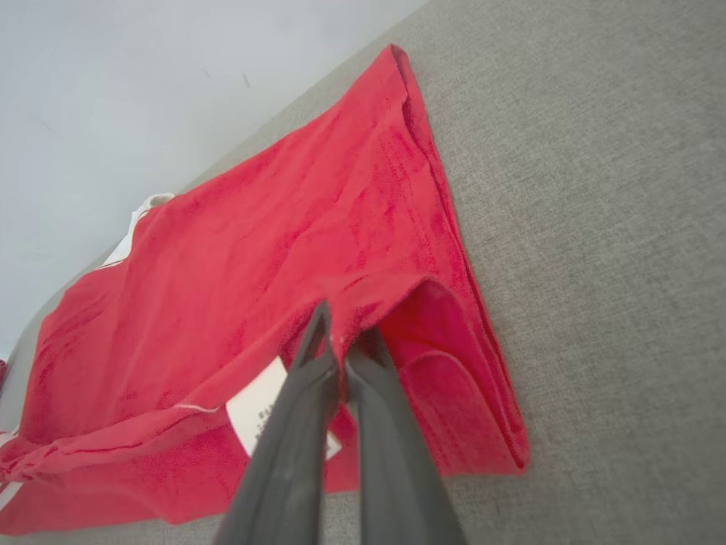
Estimate the distance between the camera and the spot at (203, 123).
(a) 229.3cm
(b) 53.7cm
(c) 111.0cm
(d) 473.8cm
b
depth of the spot at (119, 40)
(a) 178.0cm
(b) 45.2cm
(c) 89.7cm
(d) 353.5cm
b
More than 60cm between the camera and the spot at (124, 390)?
(a) No
(b) Yes
a
Which one is more distant from the lens: the spot at (493, 69) or the spot at (255, 224)?
(a) the spot at (255, 224)
(b) the spot at (493, 69)
a
Which object lies further away from the lens, the spot at (6, 144) or the spot at (454, 60)?
(a) the spot at (454, 60)
(b) the spot at (6, 144)
b
